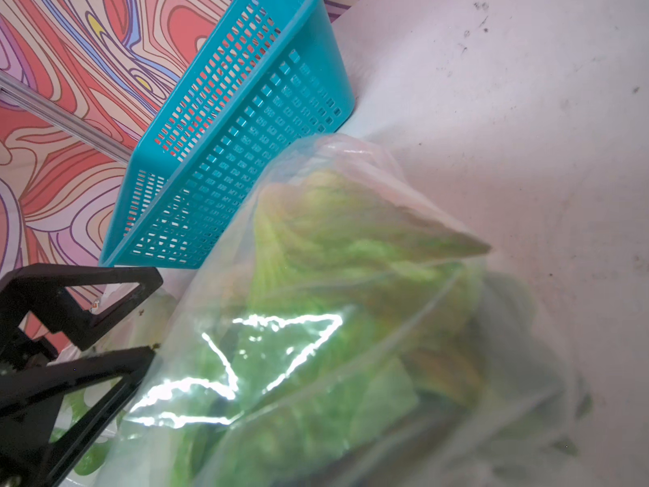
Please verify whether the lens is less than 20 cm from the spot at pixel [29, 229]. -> No
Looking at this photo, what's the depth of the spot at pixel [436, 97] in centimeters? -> Approximately 22.6 cm.
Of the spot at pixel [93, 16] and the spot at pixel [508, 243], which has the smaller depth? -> The spot at pixel [508, 243] is nearer the lens.
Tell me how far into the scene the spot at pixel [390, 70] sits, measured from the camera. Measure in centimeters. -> Looks like 27.6 cm.
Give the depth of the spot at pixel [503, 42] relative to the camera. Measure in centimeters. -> Maybe 20.7 cm.
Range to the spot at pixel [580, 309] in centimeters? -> Looks like 13.0 cm.
